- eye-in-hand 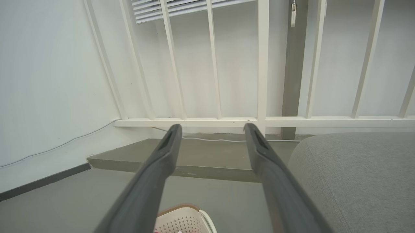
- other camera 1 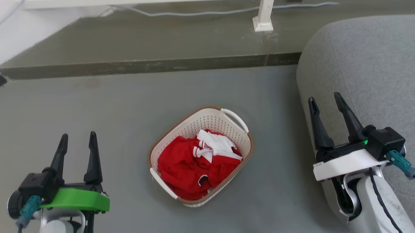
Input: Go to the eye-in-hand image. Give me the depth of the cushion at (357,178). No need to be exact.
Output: Roughly 11 in.
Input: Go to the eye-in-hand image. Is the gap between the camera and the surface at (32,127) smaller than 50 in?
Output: Yes.
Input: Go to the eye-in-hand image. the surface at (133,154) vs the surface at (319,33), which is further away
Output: The surface at (133,154).
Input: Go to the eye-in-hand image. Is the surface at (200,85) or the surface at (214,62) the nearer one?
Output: The surface at (214,62).
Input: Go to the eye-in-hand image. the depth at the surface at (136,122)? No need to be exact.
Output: Roughly 36 in.
